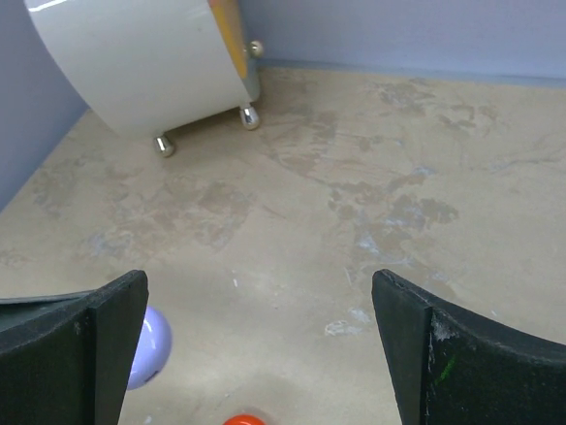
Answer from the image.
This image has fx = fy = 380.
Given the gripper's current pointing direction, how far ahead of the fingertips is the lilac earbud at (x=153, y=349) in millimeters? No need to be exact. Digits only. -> 5
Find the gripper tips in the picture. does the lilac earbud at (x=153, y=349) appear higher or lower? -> lower
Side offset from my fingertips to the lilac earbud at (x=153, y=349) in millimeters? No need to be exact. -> left: 61
